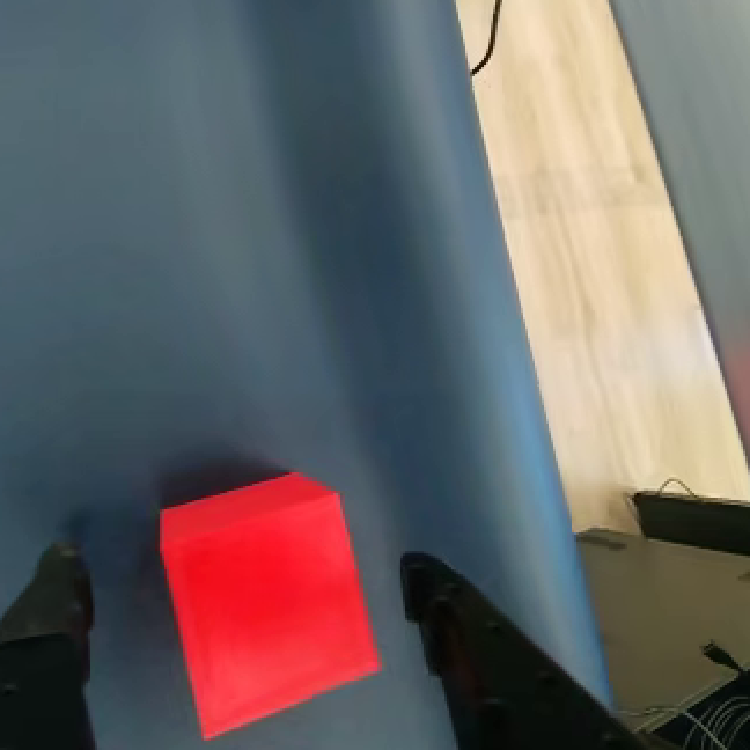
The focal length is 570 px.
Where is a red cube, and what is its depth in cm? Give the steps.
Location: (258, 556)
Endpoints: (180, 622), (357, 578)
Size in pixels = sqrt((357 - 180)**2 + (622 - 578)**2) = 182 px
Actual size ~ 3.6 cm
Distance = focal length * actual size / size in pixels = 570 * 3.6 / 182 = 11.3 cm
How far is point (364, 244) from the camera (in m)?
0.16
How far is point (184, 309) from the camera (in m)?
0.14
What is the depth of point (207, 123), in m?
0.15
